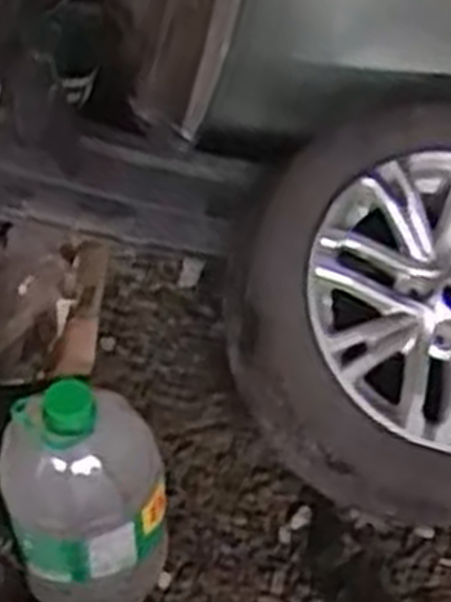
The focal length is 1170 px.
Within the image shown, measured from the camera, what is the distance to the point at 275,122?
192.0 cm

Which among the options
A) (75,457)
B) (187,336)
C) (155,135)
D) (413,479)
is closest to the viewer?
(75,457)

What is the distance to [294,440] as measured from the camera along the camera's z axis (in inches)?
55.88

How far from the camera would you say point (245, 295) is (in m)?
1.43

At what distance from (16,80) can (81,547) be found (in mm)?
678

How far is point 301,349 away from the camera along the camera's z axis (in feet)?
4.73

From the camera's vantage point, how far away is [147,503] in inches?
49.78

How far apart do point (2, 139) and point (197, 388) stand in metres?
0.44

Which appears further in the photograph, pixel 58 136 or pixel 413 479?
pixel 58 136

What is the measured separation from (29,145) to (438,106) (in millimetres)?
555

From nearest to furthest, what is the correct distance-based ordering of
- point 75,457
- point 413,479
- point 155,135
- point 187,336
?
point 75,457
point 413,479
point 155,135
point 187,336

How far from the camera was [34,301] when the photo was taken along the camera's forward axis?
5.340 feet

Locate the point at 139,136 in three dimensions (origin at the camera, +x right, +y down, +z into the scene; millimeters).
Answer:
(-114, -217, 1564)

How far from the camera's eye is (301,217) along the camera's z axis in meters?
1.49

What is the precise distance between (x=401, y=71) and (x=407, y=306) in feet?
1.81

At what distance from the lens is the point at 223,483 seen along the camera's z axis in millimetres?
1574

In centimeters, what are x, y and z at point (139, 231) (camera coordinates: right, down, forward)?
(-11.9, -9.6, 163.1)

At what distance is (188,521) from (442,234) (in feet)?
1.75

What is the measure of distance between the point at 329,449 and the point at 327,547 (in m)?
0.16

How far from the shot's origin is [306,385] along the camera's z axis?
4.632 ft

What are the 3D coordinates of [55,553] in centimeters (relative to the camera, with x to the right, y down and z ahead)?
(-18.3, 27.3, 124.6)

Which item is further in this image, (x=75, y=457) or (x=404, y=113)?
(x=404, y=113)

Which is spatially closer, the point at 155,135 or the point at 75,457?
the point at 75,457
